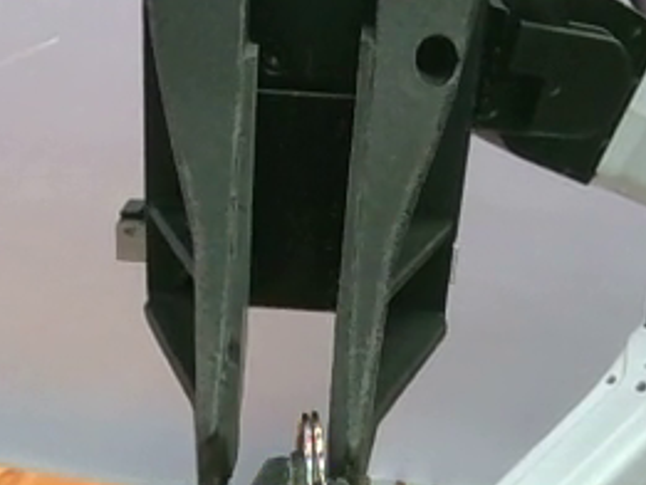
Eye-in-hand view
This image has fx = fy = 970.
[request] Need to know if the surface at <201, 124> is further from the camera than the surface at <172, 258>. (Y/N)
[reply] N
[request] What's the camera's distance to the surface at <360, 414>? Answer in a sentence.
[reply] The depth is 0.156 metres.
[request] Which is the more distant of the surface at <107, 196> and the surface at <374, 253>? Answer in a sentence.
[reply] The surface at <107, 196> is further.
[request] Which is more close to camera, the surface at <199, 129> or the surface at <553, 18>? Tell me briefly.
[reply] the surface at <199, 129>
[request] For the log: distance between the surface at <553, 18> and the surface at <374, 253>? Tell me briefly.
[reply] approx 0.170 metres
